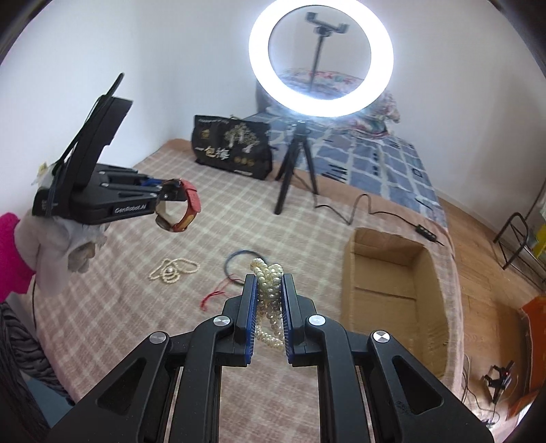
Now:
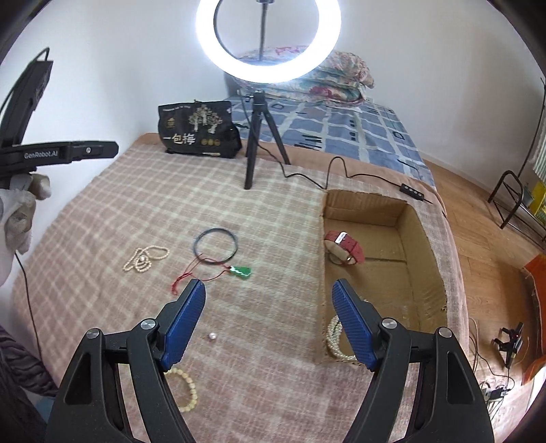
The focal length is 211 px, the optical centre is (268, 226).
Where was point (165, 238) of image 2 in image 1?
[195, 252]
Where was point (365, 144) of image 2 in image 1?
[387, 180]
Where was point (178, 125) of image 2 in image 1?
[213, 138]
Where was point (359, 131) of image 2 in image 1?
[381, 165]
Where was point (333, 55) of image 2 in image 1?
hidden
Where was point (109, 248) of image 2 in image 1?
[134, 253]
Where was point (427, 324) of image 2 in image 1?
[428, 356]
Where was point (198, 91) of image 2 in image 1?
[230, 103]
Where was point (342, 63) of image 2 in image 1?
hidden
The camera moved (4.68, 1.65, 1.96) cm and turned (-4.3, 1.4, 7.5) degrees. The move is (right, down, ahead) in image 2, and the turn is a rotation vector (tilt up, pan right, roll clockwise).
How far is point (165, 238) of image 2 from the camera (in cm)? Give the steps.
Match in image 1: (195, 252)
Lens distortion: too large to triangulate
Estimated depth ≈ 33.4 cm
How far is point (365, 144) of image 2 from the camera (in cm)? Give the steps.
Match in image 1: (387, 180)
Lens distortion: too large to triangulate
Estimated depth ≈ 63.7 cm
